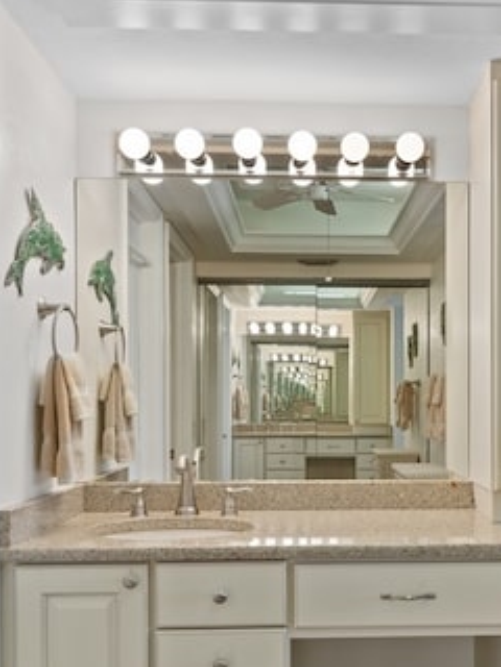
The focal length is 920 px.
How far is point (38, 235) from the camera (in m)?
2.372
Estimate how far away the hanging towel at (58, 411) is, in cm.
241.0
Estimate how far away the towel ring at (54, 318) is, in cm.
249.4
